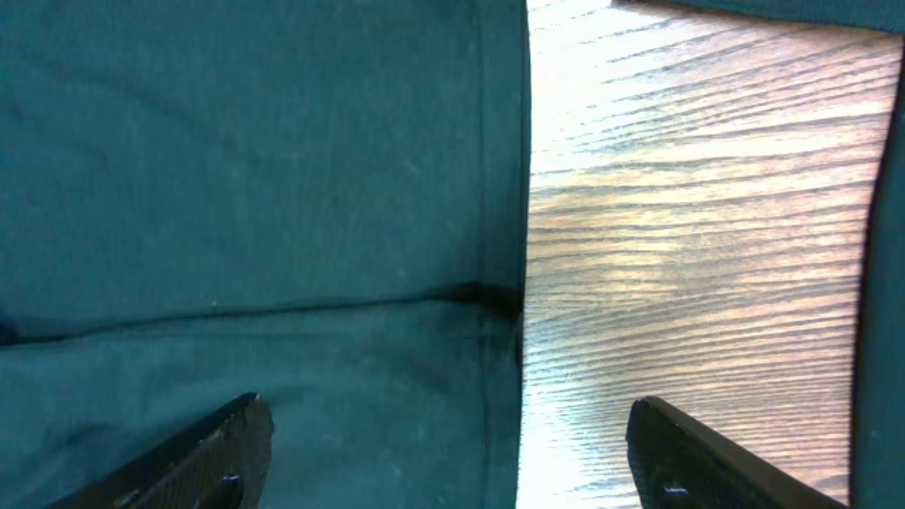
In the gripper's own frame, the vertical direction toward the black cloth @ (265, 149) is up.
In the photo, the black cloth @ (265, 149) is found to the left of the gripper.
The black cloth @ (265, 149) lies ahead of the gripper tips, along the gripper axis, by 6.1 inches.
